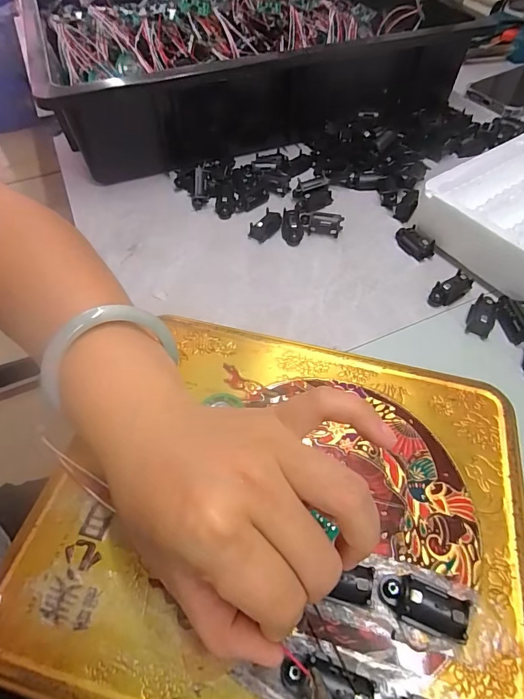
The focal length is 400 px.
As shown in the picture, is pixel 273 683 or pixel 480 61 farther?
pixel 480 61

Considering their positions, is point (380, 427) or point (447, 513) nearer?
point (380, 427)

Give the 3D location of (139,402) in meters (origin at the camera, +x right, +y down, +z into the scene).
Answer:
(-0.056, 0.023, 0.187)

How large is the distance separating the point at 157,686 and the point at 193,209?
0.334 meters

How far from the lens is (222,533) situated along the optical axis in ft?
0.421

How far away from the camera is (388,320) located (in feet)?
0.944

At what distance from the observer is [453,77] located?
436mm

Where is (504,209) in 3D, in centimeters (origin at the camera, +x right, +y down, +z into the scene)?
(19.7, -11.5, 31.3)

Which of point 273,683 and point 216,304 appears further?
point 216,304

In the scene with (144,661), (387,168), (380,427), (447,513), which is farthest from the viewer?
(387,168)

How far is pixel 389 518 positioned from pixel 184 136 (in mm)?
389

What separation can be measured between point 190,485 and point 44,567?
106 mm

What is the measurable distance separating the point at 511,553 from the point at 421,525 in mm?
42

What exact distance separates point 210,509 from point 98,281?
0.176 metres

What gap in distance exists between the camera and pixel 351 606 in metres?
0.183

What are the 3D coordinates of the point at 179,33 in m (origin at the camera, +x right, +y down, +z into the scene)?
(-0.089, -0.343, 0.418)

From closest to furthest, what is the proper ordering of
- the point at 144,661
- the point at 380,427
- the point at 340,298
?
1. the point at 380,427
2. the point at 144,661
3. the point at 340,298

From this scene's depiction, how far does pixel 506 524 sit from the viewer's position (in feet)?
0.655

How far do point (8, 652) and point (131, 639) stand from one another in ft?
0.163

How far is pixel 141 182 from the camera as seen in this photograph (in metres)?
0.393

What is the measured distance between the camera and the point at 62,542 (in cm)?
20.0

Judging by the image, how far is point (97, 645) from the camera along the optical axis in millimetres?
179

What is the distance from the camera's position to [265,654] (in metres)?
0.157
